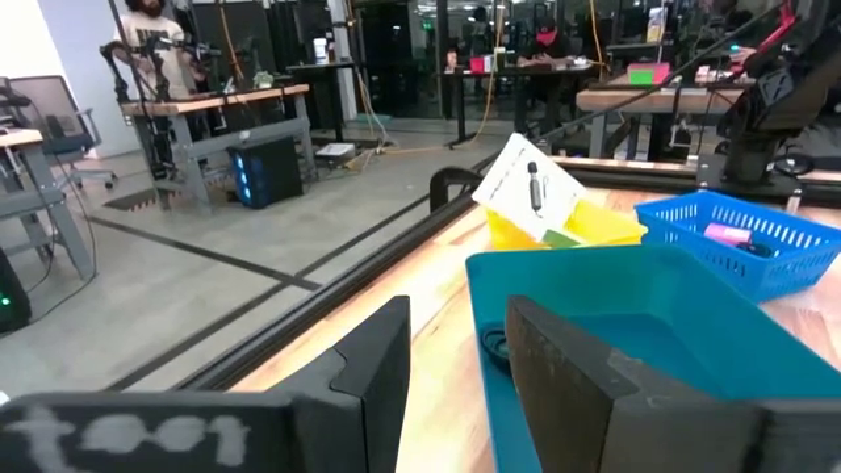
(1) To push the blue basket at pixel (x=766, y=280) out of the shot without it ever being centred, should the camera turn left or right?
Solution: left
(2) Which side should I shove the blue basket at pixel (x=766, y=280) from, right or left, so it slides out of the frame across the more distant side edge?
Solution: right
